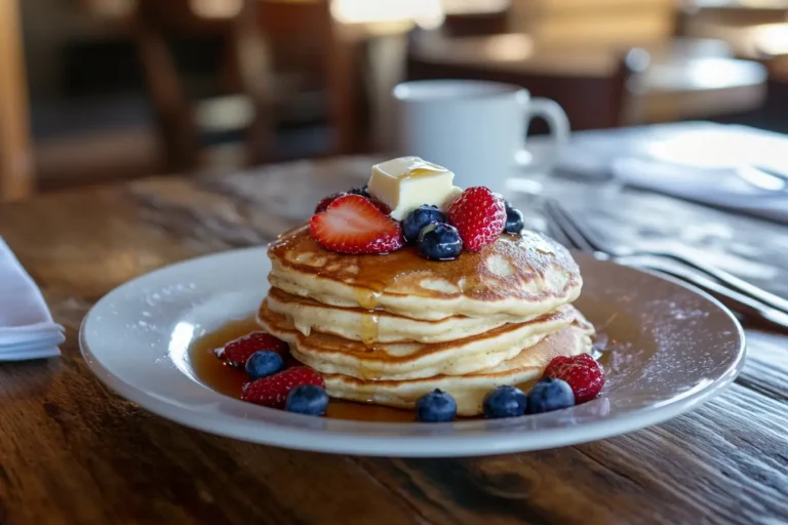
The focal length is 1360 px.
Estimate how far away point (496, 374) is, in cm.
52.7
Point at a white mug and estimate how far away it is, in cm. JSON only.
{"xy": [473, 127], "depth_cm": 82.7}
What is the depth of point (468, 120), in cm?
82.5
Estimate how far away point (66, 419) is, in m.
0.513
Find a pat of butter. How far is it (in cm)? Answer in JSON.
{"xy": [411, 185], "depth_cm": 56.0}
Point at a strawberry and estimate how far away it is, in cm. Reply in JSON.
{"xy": [355, 227], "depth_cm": 55.0}
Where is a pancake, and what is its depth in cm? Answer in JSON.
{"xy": [411, 352], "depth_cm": 53.2}
